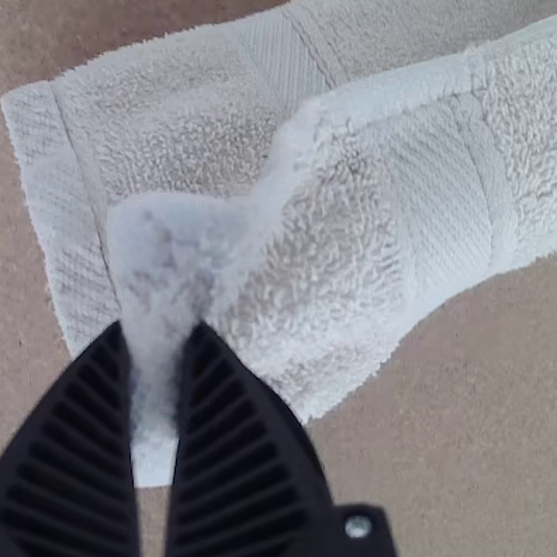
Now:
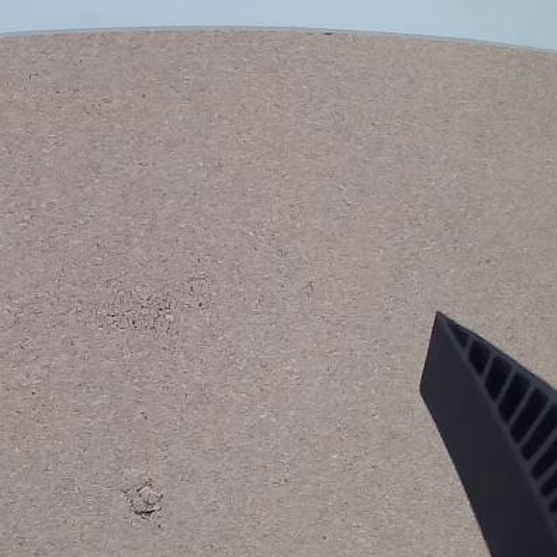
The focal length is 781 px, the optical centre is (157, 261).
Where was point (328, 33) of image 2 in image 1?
out of view
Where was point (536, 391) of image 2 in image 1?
on the gripper
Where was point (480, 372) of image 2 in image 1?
on the gripper
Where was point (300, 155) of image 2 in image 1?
out of view
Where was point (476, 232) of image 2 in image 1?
out of view
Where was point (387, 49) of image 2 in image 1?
out of view
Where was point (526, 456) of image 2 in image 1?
on the gripper
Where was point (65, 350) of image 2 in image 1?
out of view
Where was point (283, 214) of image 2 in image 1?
out of view
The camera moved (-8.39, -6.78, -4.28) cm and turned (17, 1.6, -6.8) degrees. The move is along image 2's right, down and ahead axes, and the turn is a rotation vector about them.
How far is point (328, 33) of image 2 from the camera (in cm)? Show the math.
In image 1: out of view, so can't triangulate
Depth: about 32.8 cm
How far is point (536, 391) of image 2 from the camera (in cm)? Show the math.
In image 1: it moves with the camera, so can't triangulate
Depth: about 9.9 cm
